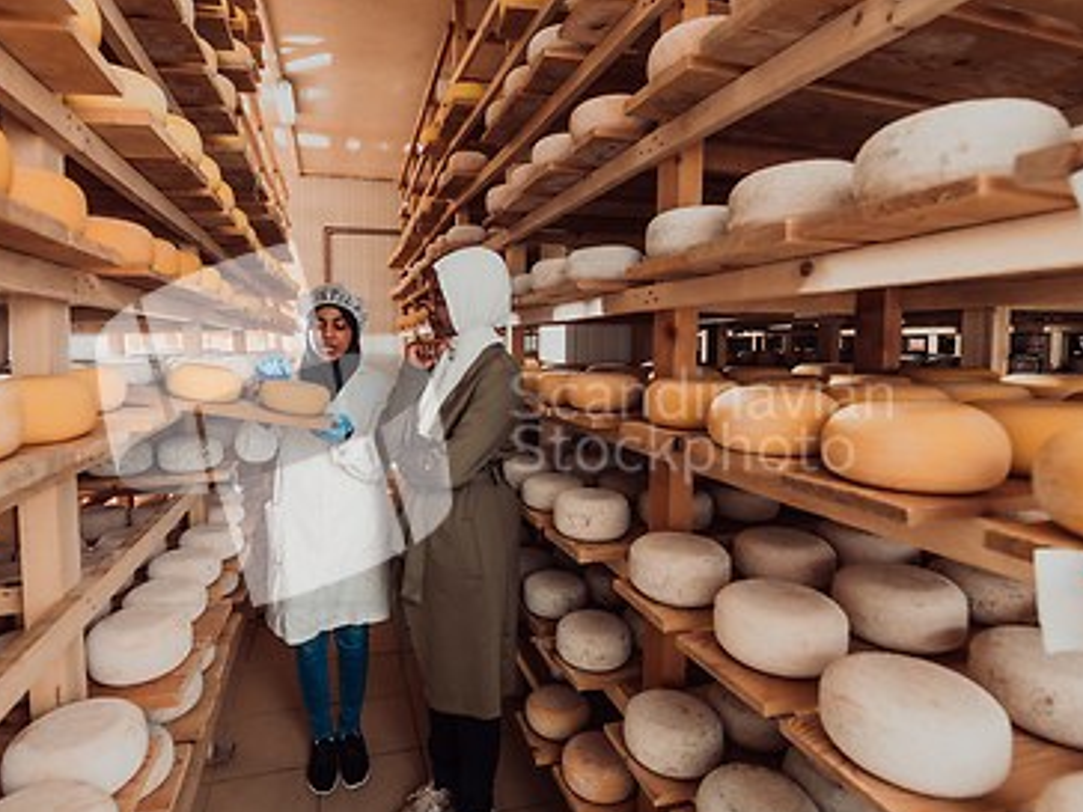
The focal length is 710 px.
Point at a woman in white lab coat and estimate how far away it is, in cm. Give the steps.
Position in the image: (328, 533)
Edge pixels: (328, 789), (334, 284)
Span in pixels = sqrt((334 - 328)**2 + (789 - 284)**2) = 505 px
Actual span ~ 153.2 cm
Distance = focal length * actual span / span in pixels = 710 * 153.2 / 505 = 215.4 cm
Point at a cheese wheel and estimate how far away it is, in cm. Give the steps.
Position in the image: (953, 144)
Edge pixels: (855, 174), (1063, 117)
Span in pixels = sqrt((1063 - 855)**2 + (174 - 117)**2) = 216 px
Actual span ~ 29.3 cm
Distance = focal length * actual span / span in pixels = 710 * 29.3 / 216 = 96.3 cm
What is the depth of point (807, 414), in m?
1.311
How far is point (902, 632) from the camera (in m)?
1.340
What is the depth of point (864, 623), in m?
1.394
